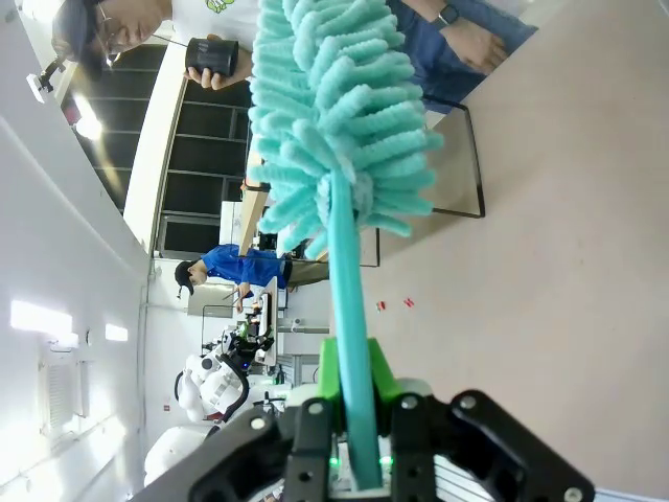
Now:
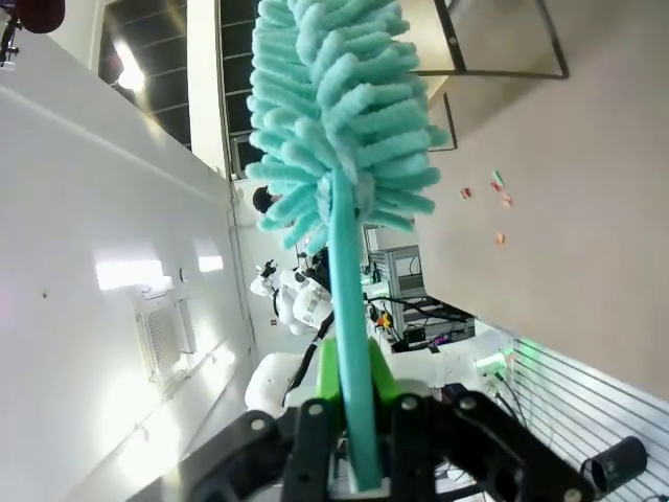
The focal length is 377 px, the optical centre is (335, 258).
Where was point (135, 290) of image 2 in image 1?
[43, 338]
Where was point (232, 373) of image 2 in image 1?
[121, 447]
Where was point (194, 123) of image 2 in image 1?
[131, 192]
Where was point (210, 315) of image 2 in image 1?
[107, 385]
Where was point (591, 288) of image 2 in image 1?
[480, 389]
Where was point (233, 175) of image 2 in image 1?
[156, 251]
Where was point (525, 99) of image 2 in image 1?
[444, 232]
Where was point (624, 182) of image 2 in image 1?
[515, 303]
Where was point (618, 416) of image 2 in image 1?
out of view
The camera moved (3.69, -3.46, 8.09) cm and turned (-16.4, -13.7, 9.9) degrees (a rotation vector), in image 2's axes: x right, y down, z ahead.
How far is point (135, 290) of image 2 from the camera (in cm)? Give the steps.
Same point in image 1: (43, 338)
Lens distortion: too large to triangulate
Depth ≈ 265.4 cm
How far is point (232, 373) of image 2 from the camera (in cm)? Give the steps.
Same point in image 1: (121, 447)
Lens distortion: too large to triangulate
Depth ≈ 468.6 cm
